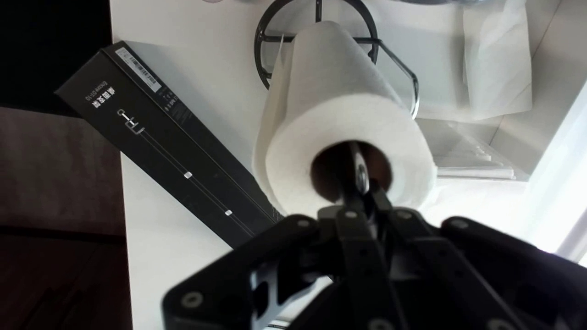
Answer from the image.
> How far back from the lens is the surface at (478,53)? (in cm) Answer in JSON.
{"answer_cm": 46.1}
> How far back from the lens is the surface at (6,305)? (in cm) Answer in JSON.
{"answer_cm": 122.8}
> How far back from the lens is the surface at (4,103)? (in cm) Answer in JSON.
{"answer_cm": 123.7}
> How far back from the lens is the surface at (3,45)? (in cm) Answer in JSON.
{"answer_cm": 112.8}
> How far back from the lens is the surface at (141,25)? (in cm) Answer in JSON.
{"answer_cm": 44.1}
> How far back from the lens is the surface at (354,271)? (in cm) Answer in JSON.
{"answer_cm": 8.9}
